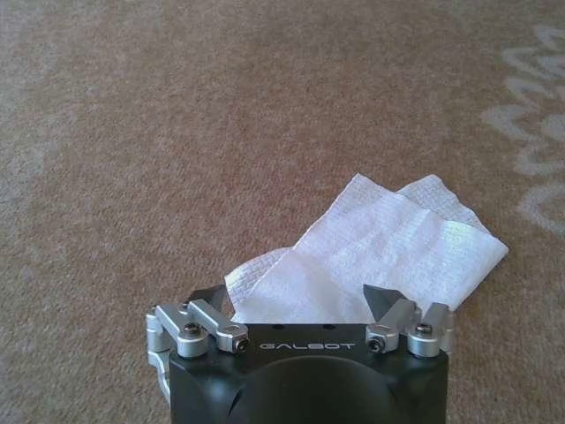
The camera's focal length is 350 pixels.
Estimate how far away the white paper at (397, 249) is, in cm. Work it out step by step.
True size ≈ 15.9 cm
Edges: (277, 249), (508, 249)
Size in the image = 508 − 277 = 231 px
Depth = focal length × true size ÷ size in the image = 350 × 15.9 ÷ 231 = 24.1 cm
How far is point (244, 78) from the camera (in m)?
0.344
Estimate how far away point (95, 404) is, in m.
0.204
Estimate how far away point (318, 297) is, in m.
0.213
